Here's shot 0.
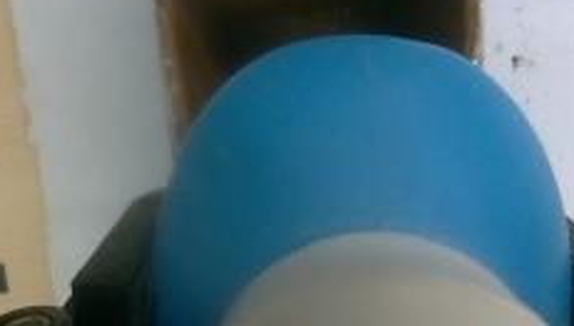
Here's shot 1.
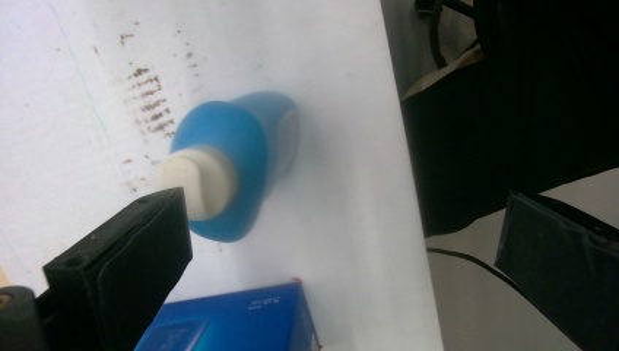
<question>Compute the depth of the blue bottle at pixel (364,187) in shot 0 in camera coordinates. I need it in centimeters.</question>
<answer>7.0 centimeters</answer>
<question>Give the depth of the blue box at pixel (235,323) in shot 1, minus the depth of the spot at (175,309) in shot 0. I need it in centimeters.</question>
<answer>24.0 centimeters</answer>
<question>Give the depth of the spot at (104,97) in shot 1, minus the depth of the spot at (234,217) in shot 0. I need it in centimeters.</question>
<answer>25.0 centimeters</answer>
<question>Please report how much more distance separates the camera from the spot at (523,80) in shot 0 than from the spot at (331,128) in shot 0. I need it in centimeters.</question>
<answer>25.7 centimeters</answer>
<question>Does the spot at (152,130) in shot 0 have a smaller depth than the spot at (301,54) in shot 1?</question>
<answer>no</answer>
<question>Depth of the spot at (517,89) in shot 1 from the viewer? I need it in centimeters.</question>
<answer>41.6 centimeters</answer>
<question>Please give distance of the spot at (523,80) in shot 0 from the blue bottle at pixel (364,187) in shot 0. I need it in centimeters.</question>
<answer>29.8 centimeters</answer>
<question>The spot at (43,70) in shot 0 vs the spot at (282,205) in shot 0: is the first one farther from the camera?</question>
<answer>yes</answer>
